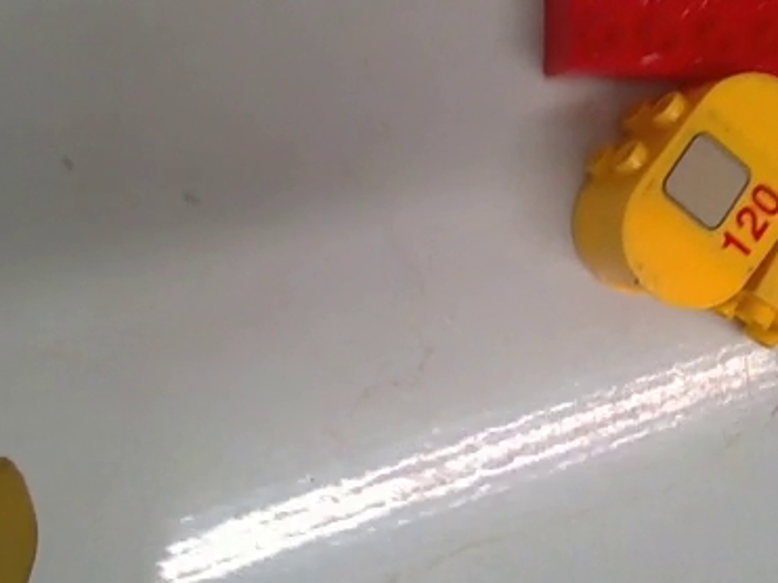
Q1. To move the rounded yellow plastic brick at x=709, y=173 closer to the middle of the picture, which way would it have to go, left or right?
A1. Left

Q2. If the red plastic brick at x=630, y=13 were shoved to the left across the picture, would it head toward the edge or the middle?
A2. The middle

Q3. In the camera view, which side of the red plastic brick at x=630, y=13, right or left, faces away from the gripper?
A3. Right

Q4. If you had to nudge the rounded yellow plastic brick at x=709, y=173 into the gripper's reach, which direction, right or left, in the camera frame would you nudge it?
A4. Left

